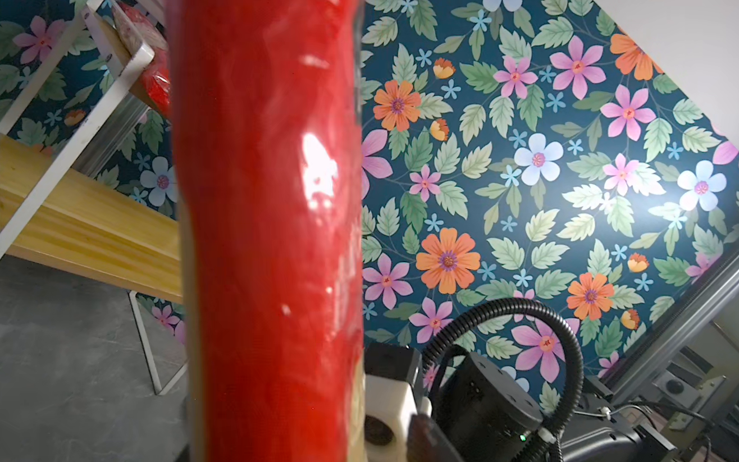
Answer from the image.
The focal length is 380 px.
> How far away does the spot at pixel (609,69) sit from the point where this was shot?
0.73 m.
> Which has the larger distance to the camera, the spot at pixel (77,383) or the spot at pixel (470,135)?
The spot at pixel (470,135).
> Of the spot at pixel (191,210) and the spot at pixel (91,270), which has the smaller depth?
The spot at pixel (191,210).
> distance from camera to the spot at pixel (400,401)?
0.18 m.
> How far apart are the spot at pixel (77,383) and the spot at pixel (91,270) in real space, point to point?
0.18 m.
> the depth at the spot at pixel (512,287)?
0.77 m.
